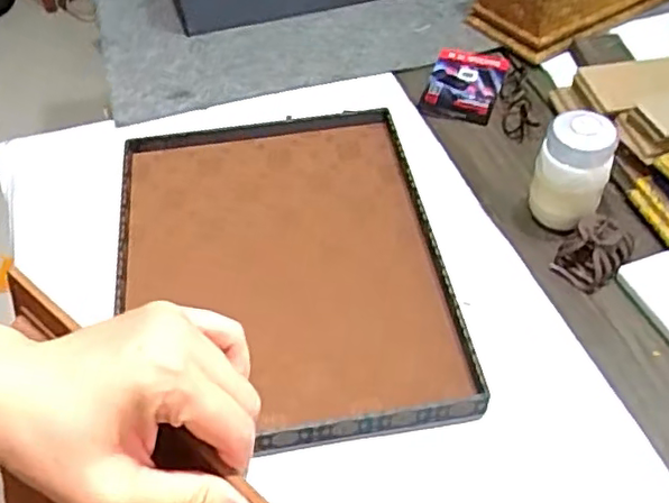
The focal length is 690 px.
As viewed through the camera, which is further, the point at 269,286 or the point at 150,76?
the point at 150,76

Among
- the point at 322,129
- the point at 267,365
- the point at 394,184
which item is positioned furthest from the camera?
the point at 322,129

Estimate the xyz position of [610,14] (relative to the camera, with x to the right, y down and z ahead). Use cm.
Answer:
(44.1, -38.0, 110.0)

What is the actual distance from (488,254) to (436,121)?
0.853ft

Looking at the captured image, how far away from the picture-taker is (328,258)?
2.494 feet

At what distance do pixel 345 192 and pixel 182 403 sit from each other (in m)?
0.608

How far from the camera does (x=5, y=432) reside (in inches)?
10.42

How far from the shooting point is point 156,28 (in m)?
1.135

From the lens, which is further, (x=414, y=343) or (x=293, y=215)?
(x=293, y=215)

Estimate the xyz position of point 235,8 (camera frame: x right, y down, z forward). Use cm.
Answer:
(-16.0, -39.1, 110.5)

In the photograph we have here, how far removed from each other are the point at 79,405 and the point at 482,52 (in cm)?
95.2

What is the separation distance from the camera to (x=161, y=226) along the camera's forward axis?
81.5 cm

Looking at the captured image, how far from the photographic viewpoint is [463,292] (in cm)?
74.9

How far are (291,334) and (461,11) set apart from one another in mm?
717

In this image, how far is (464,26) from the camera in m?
1.137

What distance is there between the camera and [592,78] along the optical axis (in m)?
0.931

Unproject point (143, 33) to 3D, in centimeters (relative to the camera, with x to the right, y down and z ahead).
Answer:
(-30.7, -35.0, 110.3)

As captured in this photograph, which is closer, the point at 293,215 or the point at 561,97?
the point at 293,215

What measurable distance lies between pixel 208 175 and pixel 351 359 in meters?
0.336

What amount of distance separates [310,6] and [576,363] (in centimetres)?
75.7

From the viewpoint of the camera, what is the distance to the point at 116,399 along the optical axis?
0.849ft

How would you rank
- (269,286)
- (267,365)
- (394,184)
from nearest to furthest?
1. (267,365)
2. (269,286)
3. (394,184)

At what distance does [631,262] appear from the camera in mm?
758
